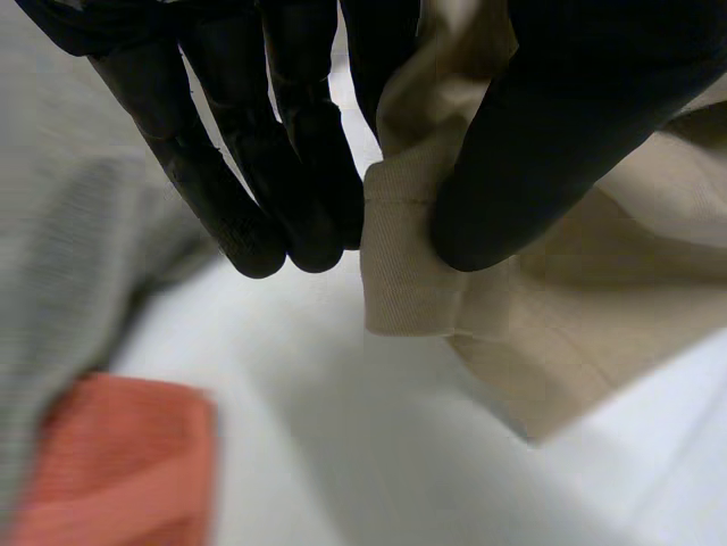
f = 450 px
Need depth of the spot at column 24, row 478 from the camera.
227 millimetres
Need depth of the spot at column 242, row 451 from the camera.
244 millimetres
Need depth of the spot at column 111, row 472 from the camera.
223 millimetres
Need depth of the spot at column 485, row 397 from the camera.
233 millimetres
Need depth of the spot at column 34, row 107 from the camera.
447 millimetres
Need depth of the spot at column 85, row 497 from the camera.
217 millimetres
